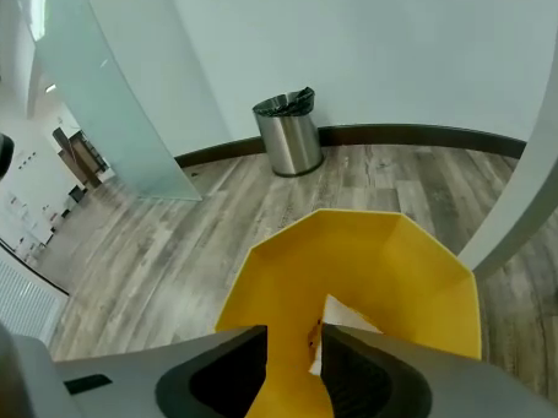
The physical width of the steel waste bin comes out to 21.6 cm.
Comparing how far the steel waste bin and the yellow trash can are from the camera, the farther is the steel waste bin.
